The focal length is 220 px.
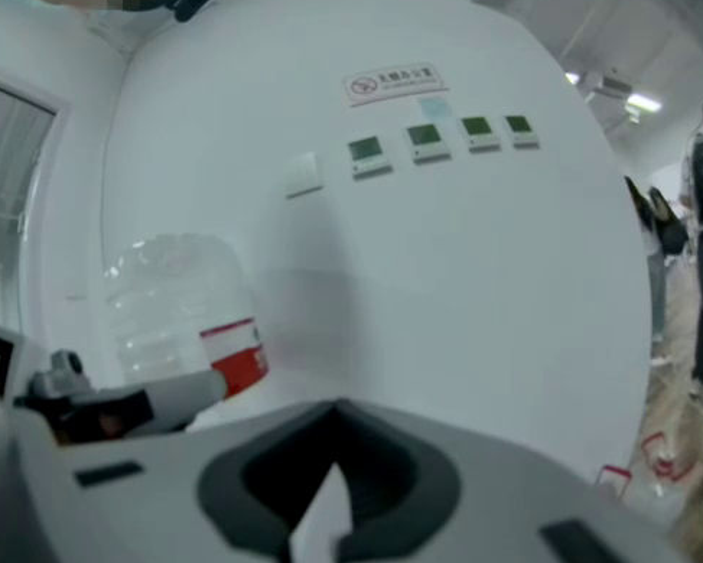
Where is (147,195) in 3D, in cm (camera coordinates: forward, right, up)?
(50.9, -64.3, 29.1)

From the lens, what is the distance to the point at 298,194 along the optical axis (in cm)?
45.8

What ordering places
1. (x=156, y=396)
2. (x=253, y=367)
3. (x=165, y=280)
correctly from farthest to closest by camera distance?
(x=253, y=367) → (x=165, y=280) → (x=156, y=396)

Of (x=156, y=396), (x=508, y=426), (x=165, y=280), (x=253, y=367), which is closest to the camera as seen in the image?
(x=156, y=396)

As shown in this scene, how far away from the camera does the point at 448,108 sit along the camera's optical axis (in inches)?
16.95

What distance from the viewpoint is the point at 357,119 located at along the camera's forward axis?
453 millimetres

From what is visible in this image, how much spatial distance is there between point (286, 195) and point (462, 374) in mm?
532

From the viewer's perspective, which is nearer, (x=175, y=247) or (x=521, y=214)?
(x=175, y=247)

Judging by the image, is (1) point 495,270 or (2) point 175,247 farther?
(1) point 495,270

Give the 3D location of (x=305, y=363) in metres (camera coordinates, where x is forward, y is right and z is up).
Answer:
(0.431, -0.096, -0.172)

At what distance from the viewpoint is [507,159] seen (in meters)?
0.410

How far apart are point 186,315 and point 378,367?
1.144 ft

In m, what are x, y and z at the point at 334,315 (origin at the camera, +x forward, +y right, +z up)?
(0.432, -0.034, -0.068)

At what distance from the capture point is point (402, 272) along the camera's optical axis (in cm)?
42.3

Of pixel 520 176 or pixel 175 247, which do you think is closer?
pixel 175 247

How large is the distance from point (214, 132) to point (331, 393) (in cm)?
76.4

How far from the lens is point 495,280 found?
1.311ft

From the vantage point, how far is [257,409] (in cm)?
43.7

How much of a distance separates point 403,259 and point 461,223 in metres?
0.141

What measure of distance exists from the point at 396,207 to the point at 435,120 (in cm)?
24.4

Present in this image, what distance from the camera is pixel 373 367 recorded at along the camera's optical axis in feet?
1.363

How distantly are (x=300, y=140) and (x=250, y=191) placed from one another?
171mm

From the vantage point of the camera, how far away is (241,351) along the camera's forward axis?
0.917 ft
